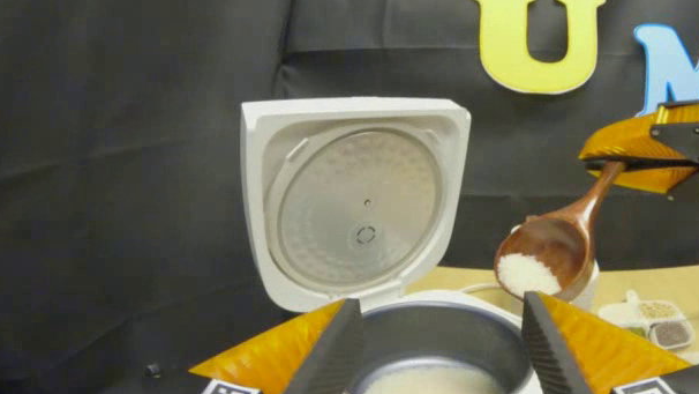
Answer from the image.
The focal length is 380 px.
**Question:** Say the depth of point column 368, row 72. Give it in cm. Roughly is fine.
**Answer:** 88 centimetres

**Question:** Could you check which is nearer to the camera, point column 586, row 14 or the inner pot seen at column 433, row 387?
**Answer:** The inner pot seen at column 433, row 387

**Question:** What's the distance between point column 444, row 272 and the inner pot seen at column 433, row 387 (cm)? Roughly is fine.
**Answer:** 45 centimetres

